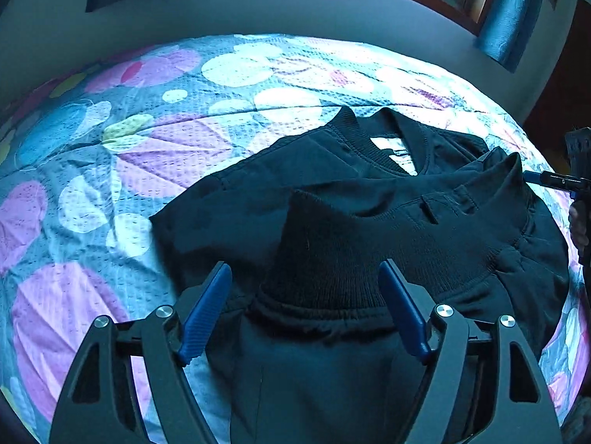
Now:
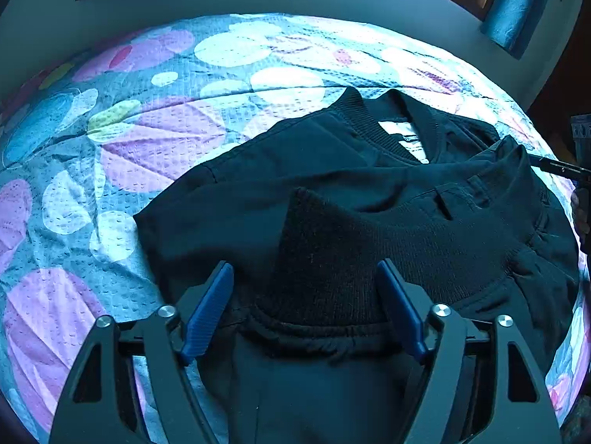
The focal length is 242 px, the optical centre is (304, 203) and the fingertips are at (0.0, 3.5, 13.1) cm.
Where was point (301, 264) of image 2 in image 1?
[300, 258]
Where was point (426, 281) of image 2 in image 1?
[413, 277]
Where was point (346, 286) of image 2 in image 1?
[340, 276]
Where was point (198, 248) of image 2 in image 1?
[208, 245]
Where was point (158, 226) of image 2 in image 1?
[172, 227]
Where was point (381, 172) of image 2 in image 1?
[371, 183]
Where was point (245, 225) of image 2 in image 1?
[251, 226]
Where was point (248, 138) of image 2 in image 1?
[252, 153]
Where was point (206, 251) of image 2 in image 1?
[215, 249]
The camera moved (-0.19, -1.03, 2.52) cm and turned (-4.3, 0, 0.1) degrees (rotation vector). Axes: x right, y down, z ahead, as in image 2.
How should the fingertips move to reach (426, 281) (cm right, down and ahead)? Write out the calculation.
Same point in image 1: (413, 277)
Lens distortion: too large to triangulate
Depth ~ 12.2 cm
Right of the camera ~ 7.1 cm
Down from the camera ~ 4.5 cm
Offset = (right, down, depth) - fingertips = (7.1, 4.5, 12.2) - (0.0, 3.5, 13.1) = (7.1, 1.0, -0.9) cm
Between the fingers? no
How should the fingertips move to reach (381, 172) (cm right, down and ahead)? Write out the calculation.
Same point in image 1: (371, 183)
Lens distortion: small
Without the rotation = (371, 183) rotated by (4.3, 0, -0.1) degrees = (372, 164)
Parallax in x = 372 - 381 = -9 px, too small to triangulate
Depth ~ 20.0 cm
Right of the camera ~ 6.7 cm
Down from the camera ~ -2.7 cm
Offset = (right, down, depth) - fingertips = (6.7, -2.7, 20.0) - (0.0, 3.5, 13.1) = (6.7, -6.2, 6.9) cm
Between the fingers? no
